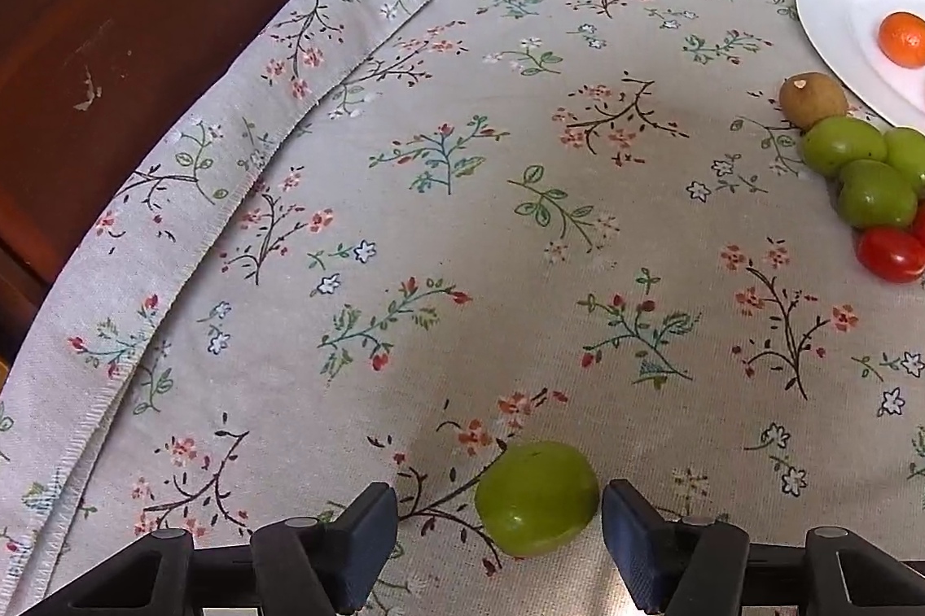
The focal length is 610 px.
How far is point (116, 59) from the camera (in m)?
0.192
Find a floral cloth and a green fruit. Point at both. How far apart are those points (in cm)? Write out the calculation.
Floral cloth: pixel (499, 189), depth ≈ 23.1 cm
Green fruit: pixel (540, 493), depth ≈ 14.1 cm
Gap across the image ≈ 9.7 cm
Depth gap = 23.1 - 14.1 = 9.0 cm
Straight-line distance = √(gap across the image² + depth gap²) = √(9.7² + 9.0²) = 13.2 cm
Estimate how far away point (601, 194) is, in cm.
22.7
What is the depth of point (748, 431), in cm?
17.7
